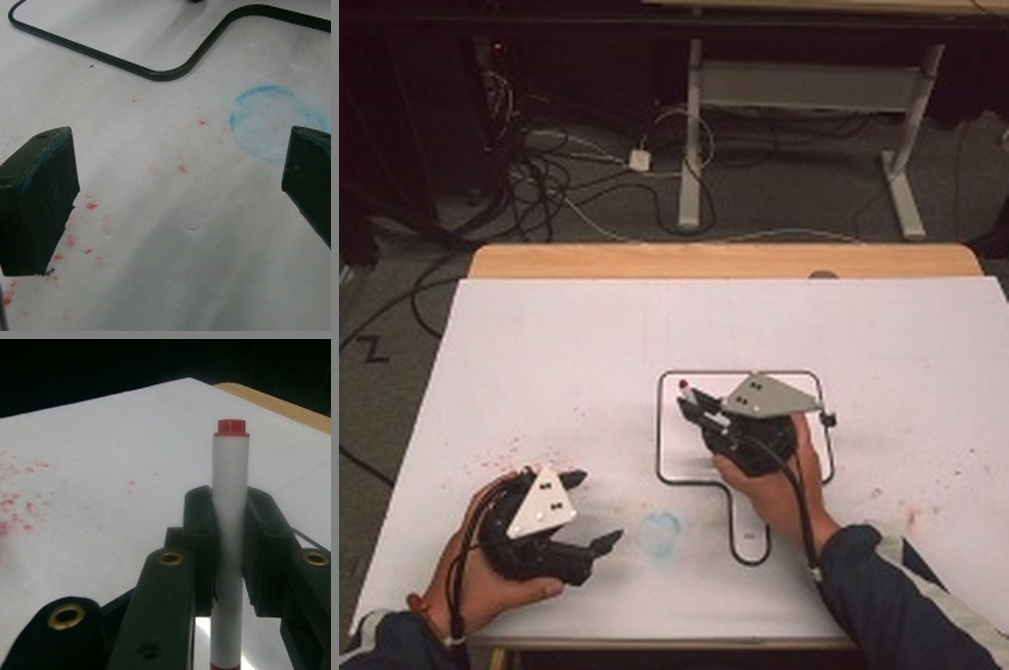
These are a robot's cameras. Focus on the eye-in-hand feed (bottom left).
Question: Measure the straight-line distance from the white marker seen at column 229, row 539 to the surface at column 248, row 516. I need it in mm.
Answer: 10 millimeters

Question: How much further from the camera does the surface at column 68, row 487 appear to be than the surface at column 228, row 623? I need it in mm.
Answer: 150 millimeters

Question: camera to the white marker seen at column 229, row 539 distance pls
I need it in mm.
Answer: 93 millimeters

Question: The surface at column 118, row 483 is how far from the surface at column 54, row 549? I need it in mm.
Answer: 78 millimeters

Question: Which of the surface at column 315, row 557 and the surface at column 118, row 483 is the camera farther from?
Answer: the surface at column 118, row 483

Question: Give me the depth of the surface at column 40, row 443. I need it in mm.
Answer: 304 millimeters

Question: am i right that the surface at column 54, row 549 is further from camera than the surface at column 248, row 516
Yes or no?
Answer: yes

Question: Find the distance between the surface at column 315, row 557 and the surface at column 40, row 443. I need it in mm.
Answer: 291 millimeters

